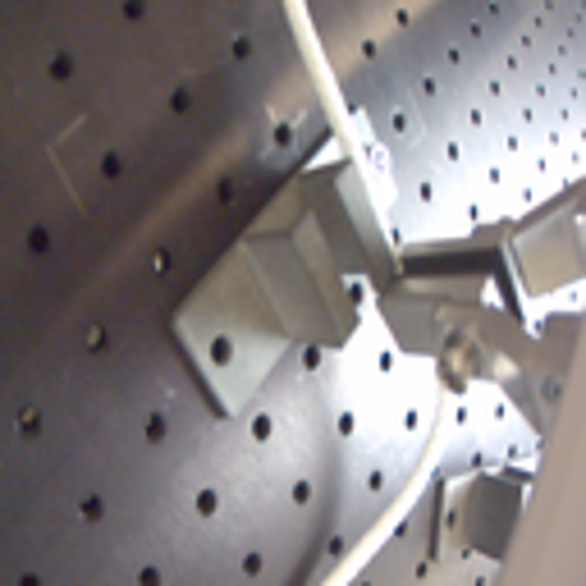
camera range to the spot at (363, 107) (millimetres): 172
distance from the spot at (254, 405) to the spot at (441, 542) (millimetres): 112
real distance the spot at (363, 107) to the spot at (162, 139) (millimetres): 78
